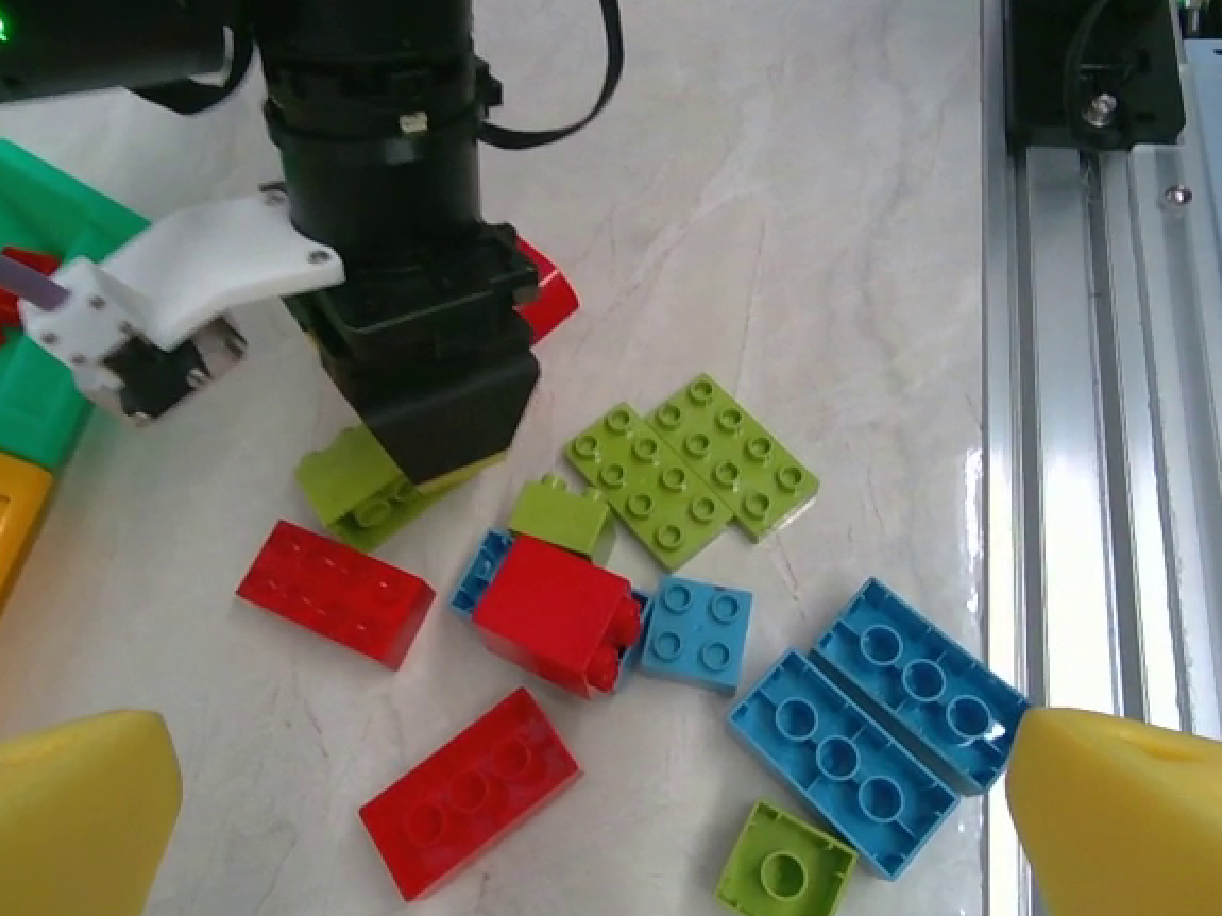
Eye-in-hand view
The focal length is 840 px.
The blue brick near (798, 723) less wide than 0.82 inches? No
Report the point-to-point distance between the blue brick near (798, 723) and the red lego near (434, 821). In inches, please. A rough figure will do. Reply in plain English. The actual distance between the blue brick near (798, 723) and the red lego near (434, 821) is close to 5 inches.
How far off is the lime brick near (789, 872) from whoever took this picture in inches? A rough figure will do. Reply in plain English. The lime brick near (789, 872) appears at a camera distance of 9 inches.
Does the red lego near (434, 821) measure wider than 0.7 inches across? Yes
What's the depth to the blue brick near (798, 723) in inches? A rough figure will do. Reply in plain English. The camera is separated from the blue brick near (798, 723) by 10 inches.
